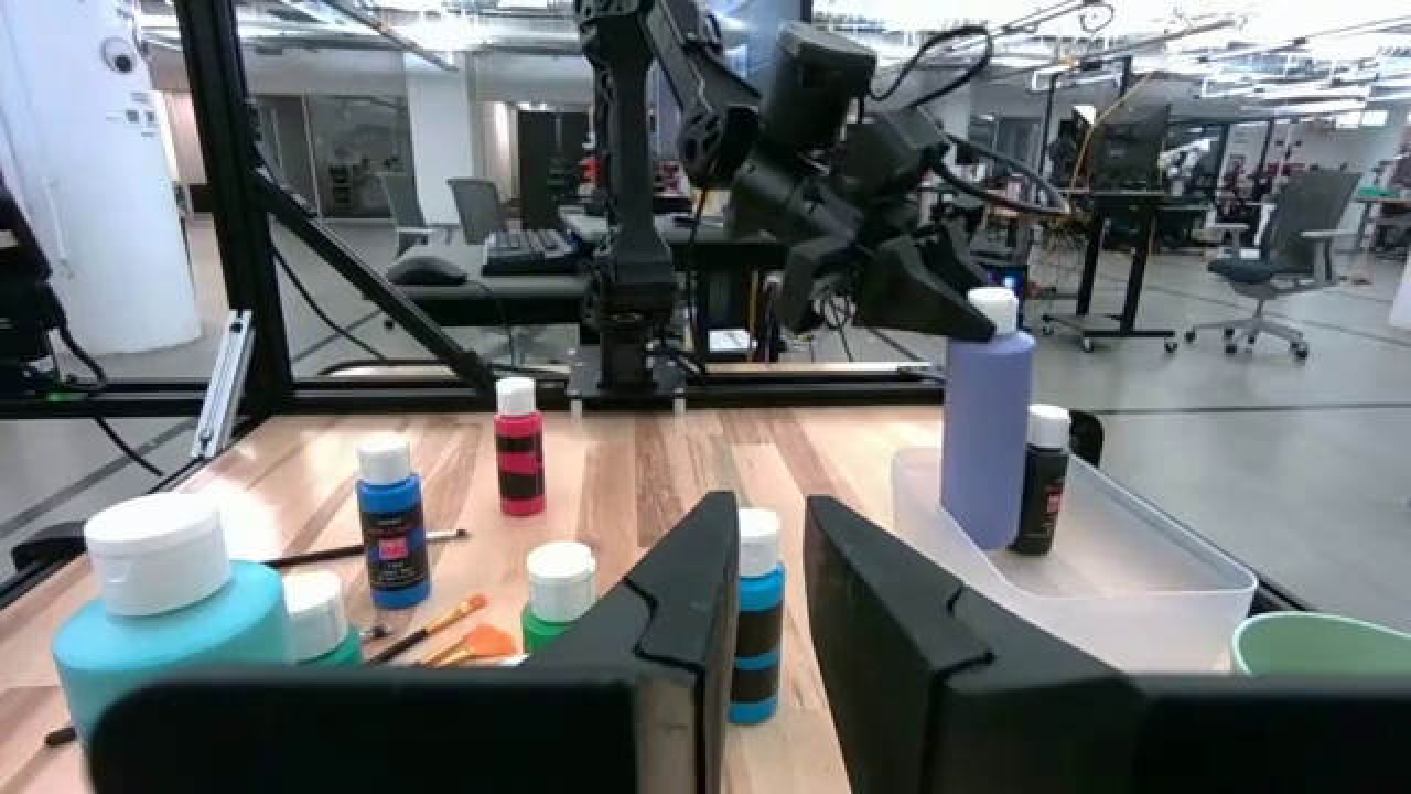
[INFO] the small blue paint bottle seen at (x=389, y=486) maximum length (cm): 10.5
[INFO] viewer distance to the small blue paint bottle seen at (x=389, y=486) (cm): 40.3
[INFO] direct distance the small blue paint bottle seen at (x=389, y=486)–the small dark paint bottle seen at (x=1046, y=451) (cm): 40.9
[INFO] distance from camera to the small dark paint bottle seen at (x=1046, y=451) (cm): 47.0
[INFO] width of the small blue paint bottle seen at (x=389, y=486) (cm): 3.2
